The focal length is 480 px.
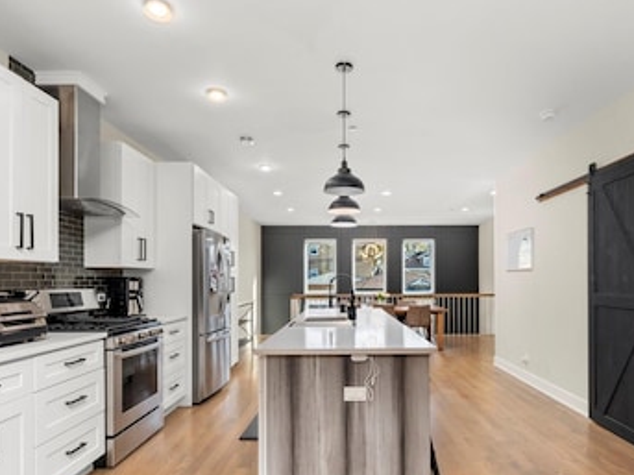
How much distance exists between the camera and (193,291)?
471 cm

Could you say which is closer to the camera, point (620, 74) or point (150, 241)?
point (620, 74)

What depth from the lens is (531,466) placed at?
2.86m

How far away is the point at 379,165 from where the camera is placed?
6044 millimetres

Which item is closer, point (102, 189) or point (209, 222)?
point (102, 189)

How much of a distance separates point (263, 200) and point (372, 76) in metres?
5.13

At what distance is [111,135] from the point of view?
4730 mm

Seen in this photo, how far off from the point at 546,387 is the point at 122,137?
499 cm

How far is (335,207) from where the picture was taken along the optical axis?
15.2 feet

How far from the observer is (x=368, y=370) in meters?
2.29

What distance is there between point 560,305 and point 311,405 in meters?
3.38

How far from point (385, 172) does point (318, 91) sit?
2.77 metres

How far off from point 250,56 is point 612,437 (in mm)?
3804

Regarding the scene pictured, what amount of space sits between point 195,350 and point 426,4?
11.7ft

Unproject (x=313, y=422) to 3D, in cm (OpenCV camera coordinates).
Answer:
(-1, 93, 229)

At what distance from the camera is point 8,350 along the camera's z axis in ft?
7.65

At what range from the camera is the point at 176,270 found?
4.71m

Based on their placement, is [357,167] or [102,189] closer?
[102,189]

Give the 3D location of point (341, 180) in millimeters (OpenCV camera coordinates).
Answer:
(193, -404, 3670)

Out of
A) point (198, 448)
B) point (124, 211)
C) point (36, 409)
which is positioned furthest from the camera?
point (124, 211)

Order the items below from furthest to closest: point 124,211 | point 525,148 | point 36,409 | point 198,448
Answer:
point 525,148
point 124,211
point 198,448
point 36,409

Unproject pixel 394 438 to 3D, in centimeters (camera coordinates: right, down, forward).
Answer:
(39, 101, 225)

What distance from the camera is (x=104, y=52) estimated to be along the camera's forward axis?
330 centimetres
